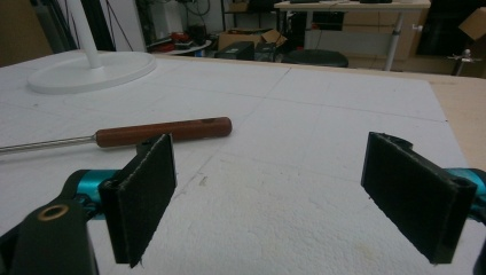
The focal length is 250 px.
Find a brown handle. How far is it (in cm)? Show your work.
Position in the image: (214, 127)
Endpoints: (97, 139), (230, 125)
Size in pixels = sqrt((230 - 97)^2 + (139 - 125)^2) = 134 px
Real size ≈ 12.5 cm
Distance = focal length * real size / size in pixels = 250 * 12.5 / 134 = 23.3 cm
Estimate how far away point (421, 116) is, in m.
0.261
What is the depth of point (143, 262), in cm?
13.8
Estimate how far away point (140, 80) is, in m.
0.403
